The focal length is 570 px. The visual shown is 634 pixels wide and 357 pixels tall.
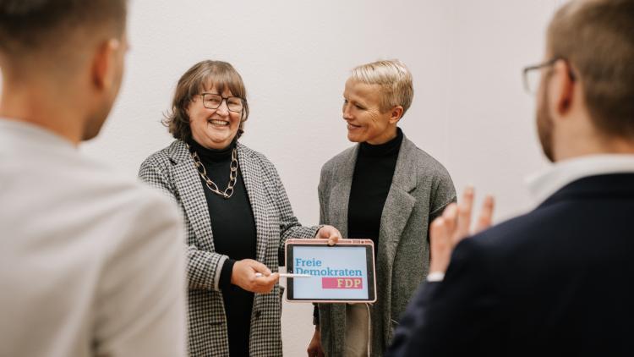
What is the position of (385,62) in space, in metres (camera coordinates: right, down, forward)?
(0.27, -0.46, 2.27)

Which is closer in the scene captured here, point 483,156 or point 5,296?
point 5,296

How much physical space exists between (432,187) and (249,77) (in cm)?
110

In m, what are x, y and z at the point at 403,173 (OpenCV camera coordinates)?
(0.33, -0.02, 2.16)

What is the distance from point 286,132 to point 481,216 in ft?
6.66

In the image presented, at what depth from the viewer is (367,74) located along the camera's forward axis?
2242 millimetres

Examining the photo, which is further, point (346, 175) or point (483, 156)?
point (483, 156)

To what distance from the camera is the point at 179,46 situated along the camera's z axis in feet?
8.54

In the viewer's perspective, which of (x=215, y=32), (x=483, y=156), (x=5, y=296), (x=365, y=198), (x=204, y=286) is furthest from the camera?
(x=483, y=156)

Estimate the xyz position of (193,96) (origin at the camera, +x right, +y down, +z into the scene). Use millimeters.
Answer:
(-441, -290, 2045)

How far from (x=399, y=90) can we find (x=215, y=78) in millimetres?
710

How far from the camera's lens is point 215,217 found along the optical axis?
194 cm

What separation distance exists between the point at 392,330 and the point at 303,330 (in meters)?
0.91

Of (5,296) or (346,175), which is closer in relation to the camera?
(5,296)

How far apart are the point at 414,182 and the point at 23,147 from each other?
64.1 inches

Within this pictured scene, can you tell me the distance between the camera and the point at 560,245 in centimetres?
73

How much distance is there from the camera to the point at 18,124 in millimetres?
693

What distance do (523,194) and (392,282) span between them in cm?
107

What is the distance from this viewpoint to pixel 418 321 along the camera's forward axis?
2.71 ft

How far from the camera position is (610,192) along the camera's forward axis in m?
0.77

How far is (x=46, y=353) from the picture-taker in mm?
656

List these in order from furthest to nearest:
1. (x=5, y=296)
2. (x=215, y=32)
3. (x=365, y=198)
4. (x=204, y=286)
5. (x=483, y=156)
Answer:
(x=483, y=156)
(x=215, y=32)
(x=365, y=198)
(x=204, y=286)
(x=5, y=296)

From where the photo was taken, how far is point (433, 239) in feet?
2.98
